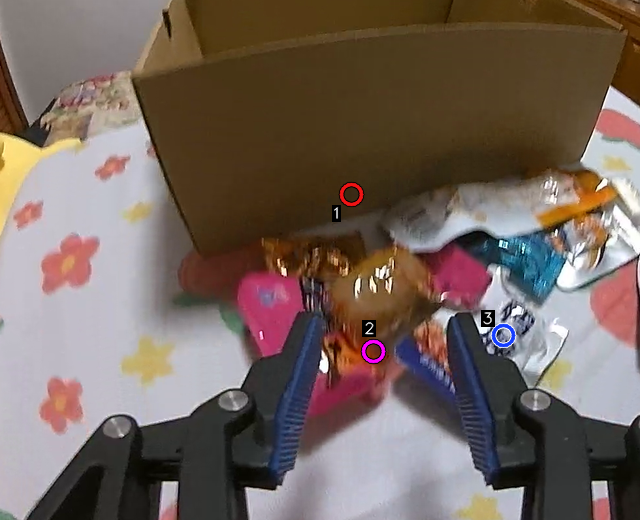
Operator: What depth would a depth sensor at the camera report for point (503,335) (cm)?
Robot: 17.3
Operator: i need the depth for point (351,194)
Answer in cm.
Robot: 23.7
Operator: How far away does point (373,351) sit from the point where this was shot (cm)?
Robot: 17.5
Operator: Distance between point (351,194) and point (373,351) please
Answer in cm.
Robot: 10.1
